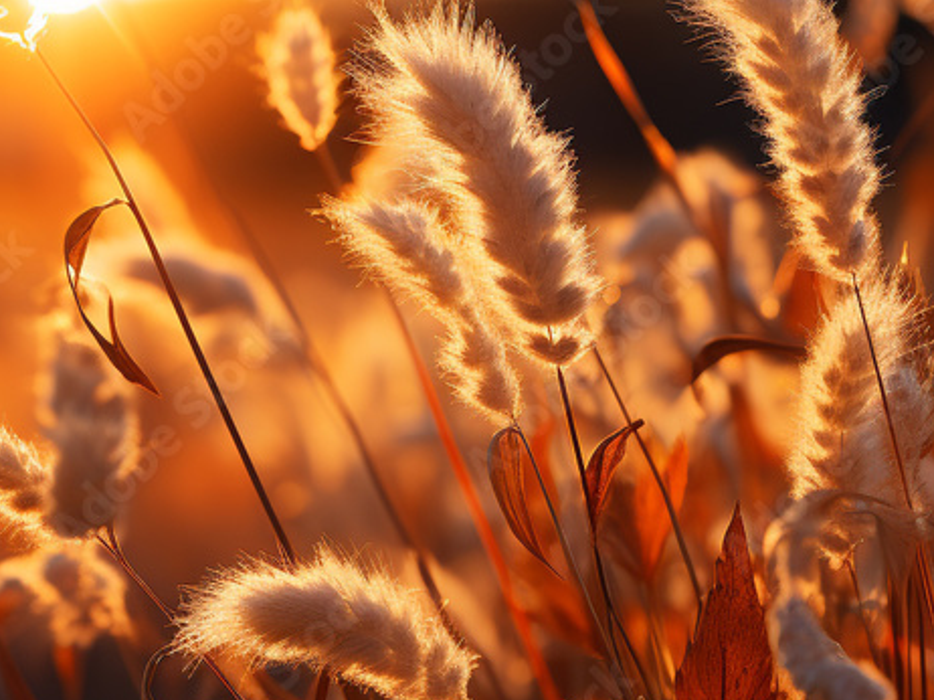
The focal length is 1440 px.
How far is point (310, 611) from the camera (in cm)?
19.3
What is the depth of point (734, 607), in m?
0.211
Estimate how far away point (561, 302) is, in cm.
21.5
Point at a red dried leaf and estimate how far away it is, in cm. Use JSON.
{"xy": [730, 690], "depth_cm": 21.2}
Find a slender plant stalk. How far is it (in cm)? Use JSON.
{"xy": [178, 306], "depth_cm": 22.6}
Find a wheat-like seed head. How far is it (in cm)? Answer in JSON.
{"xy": [486, 166], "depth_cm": 21.4}
